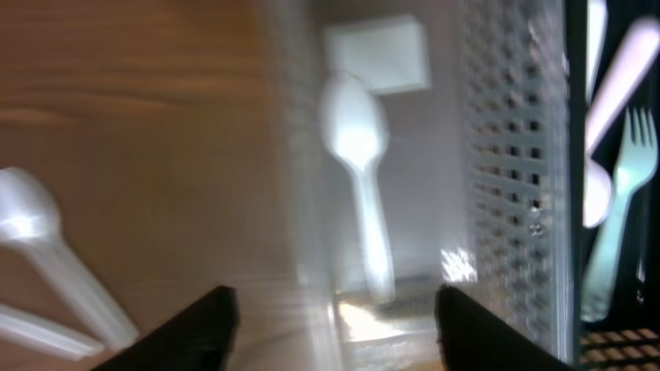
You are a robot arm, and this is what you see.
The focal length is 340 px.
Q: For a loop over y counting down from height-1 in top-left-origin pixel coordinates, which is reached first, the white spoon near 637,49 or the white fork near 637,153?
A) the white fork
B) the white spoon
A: A
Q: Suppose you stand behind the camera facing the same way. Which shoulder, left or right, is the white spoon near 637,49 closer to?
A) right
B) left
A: A
